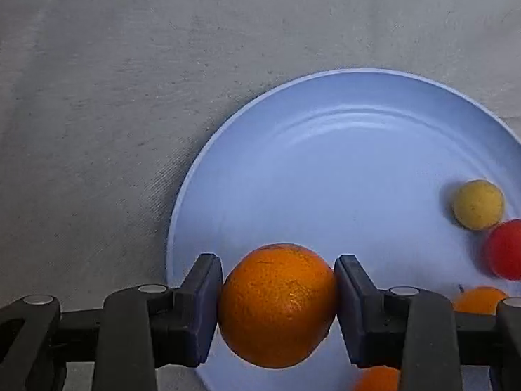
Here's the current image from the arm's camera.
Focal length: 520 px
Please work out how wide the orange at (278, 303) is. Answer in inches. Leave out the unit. 1.2
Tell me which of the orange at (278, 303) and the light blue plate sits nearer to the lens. orange
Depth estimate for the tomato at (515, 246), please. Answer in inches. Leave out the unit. 9.0
